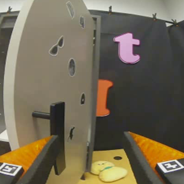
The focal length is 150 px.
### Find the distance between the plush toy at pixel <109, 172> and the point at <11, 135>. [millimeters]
Looks like 657 mm.

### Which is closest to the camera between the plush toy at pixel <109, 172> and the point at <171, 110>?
Pretty sure it's the plush toy at pixel <109, 172>.

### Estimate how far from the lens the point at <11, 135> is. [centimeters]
About 14.6 cm.

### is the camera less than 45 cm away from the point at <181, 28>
no

